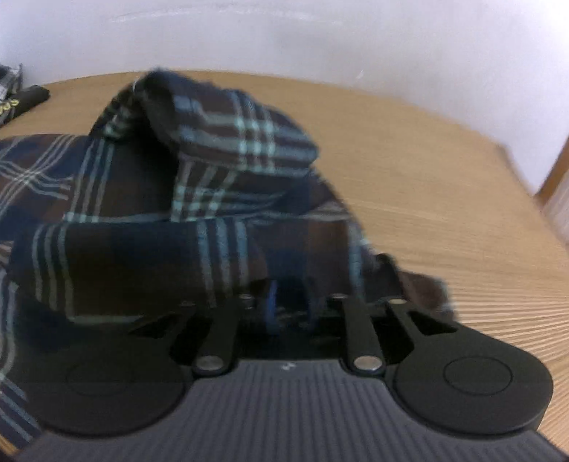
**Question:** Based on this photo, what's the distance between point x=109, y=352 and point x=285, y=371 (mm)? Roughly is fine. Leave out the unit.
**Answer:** 47

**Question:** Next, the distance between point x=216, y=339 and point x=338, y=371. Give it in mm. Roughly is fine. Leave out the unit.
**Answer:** 33

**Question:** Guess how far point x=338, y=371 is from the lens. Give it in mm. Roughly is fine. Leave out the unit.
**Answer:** 54

